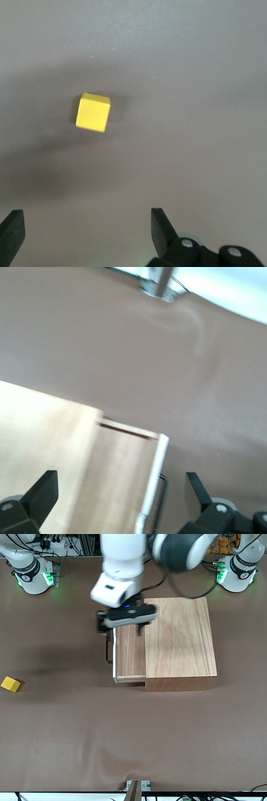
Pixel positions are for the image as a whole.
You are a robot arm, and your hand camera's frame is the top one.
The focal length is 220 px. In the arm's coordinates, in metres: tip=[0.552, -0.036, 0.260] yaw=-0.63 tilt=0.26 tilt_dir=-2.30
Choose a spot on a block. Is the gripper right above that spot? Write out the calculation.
Block: pixel (93, 113)
Going straight down, the gripper lands at: (97, 120)
Error right in the picture ≈ -0.006 m
Error up in the picture ≈ 0.014 m
Picture right, in the arm's axes = (cos(yaw), sin(yaw)) = (cos(-0.63), sin(-0.63)) = (0.808, -0.589)
Picture up, in the arm's axes = (-sin(yaw), cos(yaw)) = (0.589, 0.808)
Move = error right · picture right + error up · picture up = -0.006 · (0.808, -0.589) + 0.014 · (0.589, 0.808) = (0.003, 0.015) m
Goal = tip + move = (0.552, -0.036) + (0.003, 0.015) = (0.555, -0.021) m
Distance to move = √(0.003² + 0.015²) = 0.015 m
Lined up (within 0.02 m)? 0.015 < 0.02, so yes
